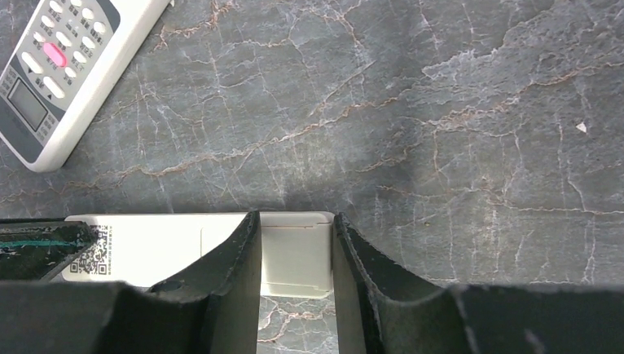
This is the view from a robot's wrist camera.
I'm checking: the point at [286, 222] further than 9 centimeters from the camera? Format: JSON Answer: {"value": true}
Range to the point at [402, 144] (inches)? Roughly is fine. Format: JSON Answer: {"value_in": 6}
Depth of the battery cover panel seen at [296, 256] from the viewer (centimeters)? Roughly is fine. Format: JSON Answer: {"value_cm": 14}
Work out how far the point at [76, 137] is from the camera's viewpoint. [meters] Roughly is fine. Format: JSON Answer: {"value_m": 0.19}
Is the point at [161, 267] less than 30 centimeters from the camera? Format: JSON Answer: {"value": true}
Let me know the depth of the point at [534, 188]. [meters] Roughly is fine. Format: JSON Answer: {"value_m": 0.14}
